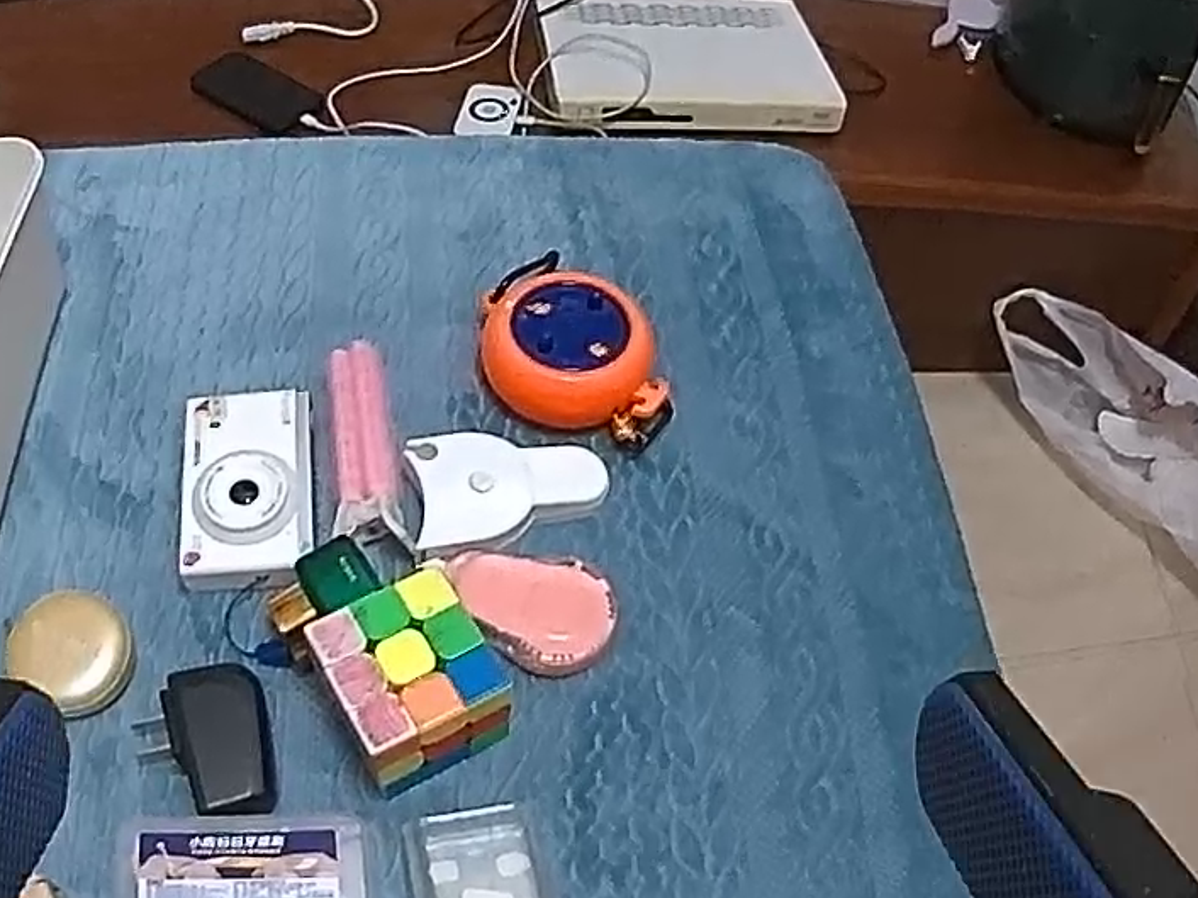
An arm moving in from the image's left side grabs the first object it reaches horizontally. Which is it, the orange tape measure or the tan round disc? the tan round disc
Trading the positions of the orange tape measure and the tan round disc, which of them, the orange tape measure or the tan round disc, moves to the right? the tan round disc
